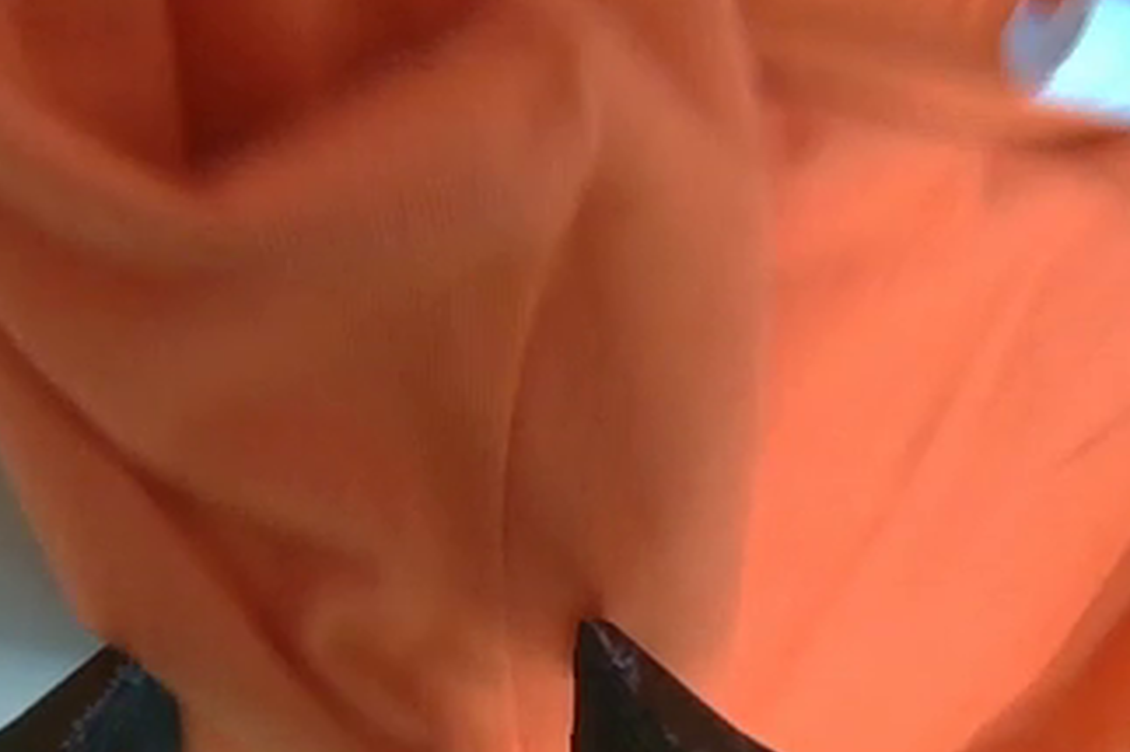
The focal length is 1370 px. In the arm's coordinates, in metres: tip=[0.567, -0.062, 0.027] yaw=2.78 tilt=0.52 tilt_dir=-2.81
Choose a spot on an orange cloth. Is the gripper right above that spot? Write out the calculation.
Orange cloth: at (393, 494)
Spot straight below the gripper: (370, 652)
Gap right in the image ≈ 0.004 m
Gap up in the image ≈ 0.018 m
Image right, in the arm's axes = (cos(yaw), sin(yaw)) = (cos(2.78), sin(2.78)) = (-0.935, 0.354)
Image up, in the arm's axes = (-sin(yaw), cos(yaw)) = (-0.354, -0.935)
Move = gap right × image right + gap up × image up = 0.004 × (-0.935, 0.354) + 0.018 × (-0.354, -0.935) = (-0.010, -0.015) m
Target = tip + move = (0.567, -0.062) + (-0.010, -0.015) = (0.557, -0.077) m
Length of the move = √((-0.010)² + (-0.015)²) = 0.018 m
Lined up (within 0.02 m)? 0.018 < 0.02, so yes
